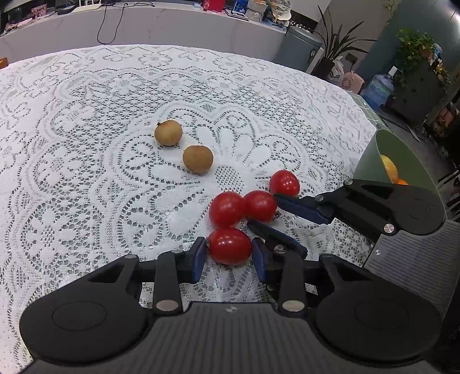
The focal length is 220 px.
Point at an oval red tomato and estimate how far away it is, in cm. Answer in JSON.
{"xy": [283, 182], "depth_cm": 19.9}
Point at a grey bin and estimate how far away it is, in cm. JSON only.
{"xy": [299, 47], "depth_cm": 111.2}
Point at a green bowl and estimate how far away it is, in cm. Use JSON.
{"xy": [385, 143], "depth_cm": 25.4}
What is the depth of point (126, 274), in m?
0.077
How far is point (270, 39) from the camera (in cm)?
123.4
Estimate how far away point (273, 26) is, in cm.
120.1
